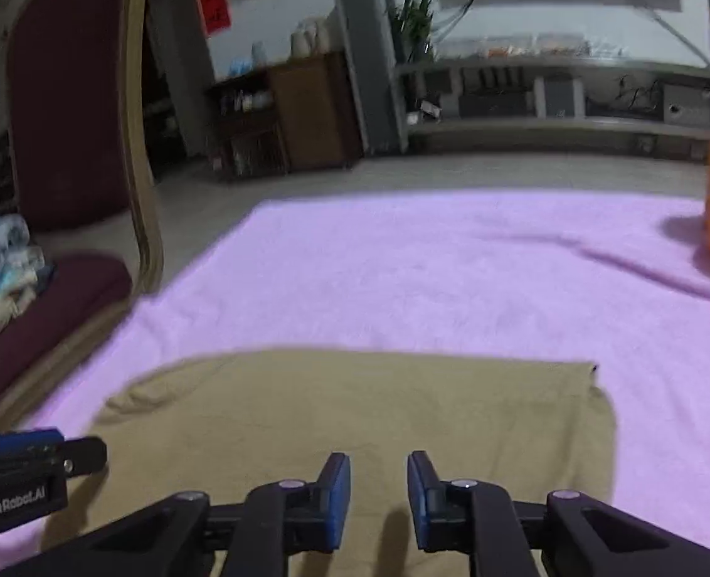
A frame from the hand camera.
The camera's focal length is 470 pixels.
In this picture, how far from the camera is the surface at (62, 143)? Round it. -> About 22 in.
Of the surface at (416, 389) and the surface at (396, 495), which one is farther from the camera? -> The surface at (416, 389).
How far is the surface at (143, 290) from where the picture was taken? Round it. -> About 20 in.
